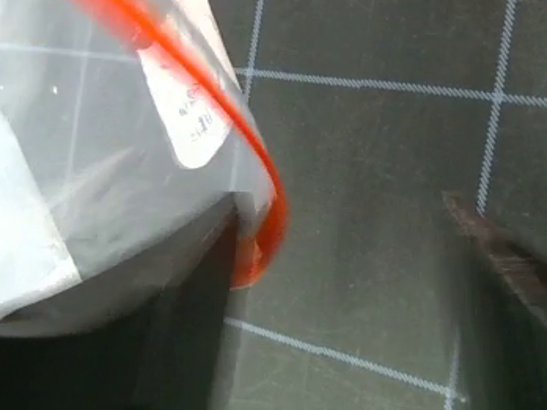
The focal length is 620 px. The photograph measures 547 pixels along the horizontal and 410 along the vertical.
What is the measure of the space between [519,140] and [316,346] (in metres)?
0.11

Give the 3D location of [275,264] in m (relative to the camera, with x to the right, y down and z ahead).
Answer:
(0.002, 0.024, 0.263)

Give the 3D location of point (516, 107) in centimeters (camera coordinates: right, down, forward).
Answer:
(8.5, -3.4, 20.5)

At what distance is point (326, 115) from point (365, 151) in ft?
0.07

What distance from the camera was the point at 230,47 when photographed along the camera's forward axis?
0.27m

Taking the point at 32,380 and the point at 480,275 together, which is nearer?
the point at 32,380

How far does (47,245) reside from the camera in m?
0.34

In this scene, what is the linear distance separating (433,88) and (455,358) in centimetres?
9.9

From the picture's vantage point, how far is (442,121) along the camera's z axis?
0.22 m

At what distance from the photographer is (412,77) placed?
226 millimetres

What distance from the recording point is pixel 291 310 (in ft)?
0.85

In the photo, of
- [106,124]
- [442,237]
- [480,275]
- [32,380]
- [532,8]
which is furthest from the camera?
[106,124]

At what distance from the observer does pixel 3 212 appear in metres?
0.35

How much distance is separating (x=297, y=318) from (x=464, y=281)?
138mm

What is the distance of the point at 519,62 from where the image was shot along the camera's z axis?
20.3 centimetres

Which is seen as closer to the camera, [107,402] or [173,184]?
[107,402]

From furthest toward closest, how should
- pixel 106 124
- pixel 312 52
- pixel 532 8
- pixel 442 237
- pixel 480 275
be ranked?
pixel 106 124 > pixel 312 52 > pixel 442 237 > pixel 532 8 > pixel 480 275

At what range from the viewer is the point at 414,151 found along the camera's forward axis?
22.7 cm

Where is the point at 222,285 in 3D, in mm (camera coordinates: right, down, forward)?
(-11, 17, 137)

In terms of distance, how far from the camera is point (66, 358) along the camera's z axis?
66 mm

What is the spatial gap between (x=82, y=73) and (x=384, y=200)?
17.8 centimetres

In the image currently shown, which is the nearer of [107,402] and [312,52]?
[107,402]

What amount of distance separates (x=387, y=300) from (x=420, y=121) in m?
0.07
